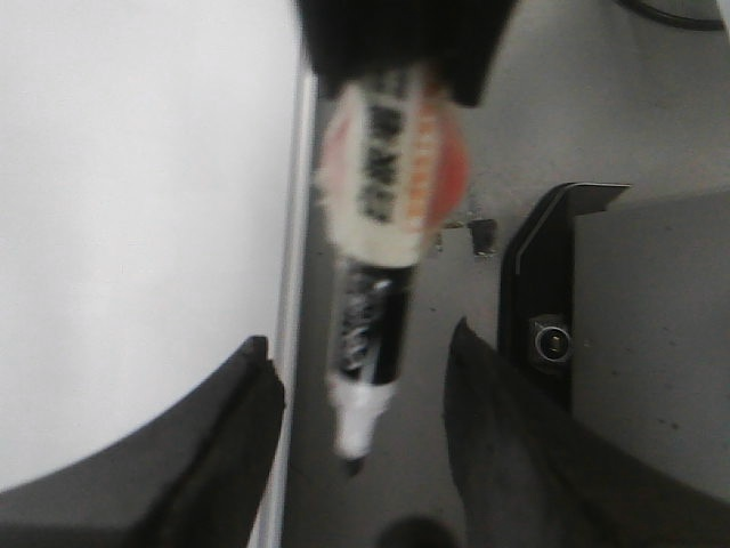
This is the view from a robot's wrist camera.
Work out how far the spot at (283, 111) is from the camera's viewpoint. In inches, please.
15.0 inches
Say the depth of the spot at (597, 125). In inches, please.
40.3 inches
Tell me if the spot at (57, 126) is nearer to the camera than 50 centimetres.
yes
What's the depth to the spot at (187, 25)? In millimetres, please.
319 millimetres
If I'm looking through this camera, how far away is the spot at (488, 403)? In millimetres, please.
100 millimetres
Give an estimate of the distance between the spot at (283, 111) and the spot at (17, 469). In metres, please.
0.253 metres
